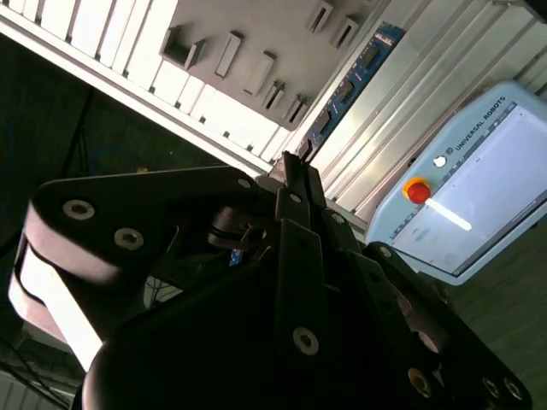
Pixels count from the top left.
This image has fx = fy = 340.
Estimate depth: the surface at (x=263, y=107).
~44.4 centimeters
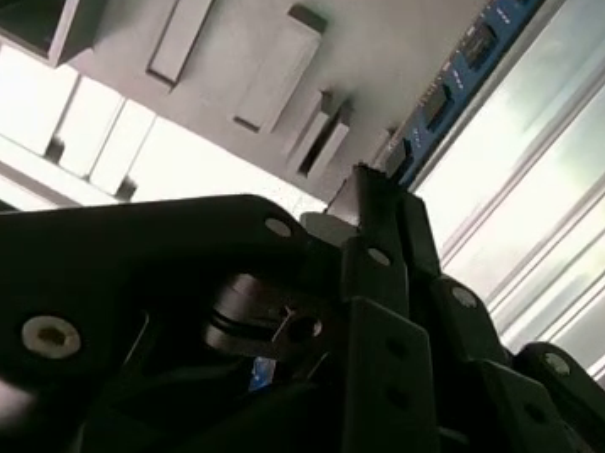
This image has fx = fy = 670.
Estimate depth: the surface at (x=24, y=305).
~7.9 centimeters
